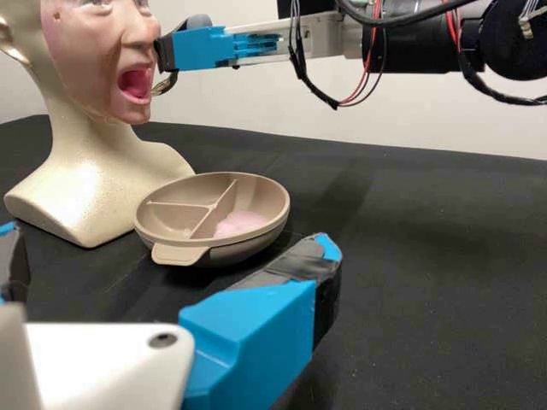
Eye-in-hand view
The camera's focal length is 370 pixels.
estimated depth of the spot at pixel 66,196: 0.429 meters.
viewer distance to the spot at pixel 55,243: 0.437 meters.
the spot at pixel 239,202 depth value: 0.466 meters.
